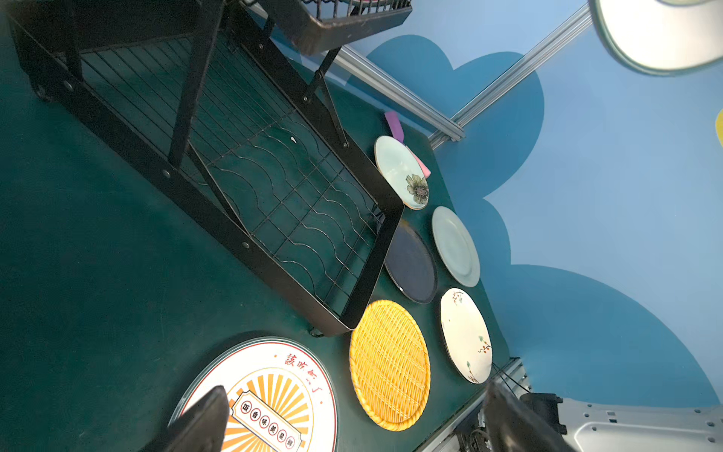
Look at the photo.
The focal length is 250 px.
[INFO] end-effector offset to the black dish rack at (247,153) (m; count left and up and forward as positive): +0.15, +0.04, +0.33
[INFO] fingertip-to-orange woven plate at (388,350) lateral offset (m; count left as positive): -0.06
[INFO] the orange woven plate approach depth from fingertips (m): 0.24
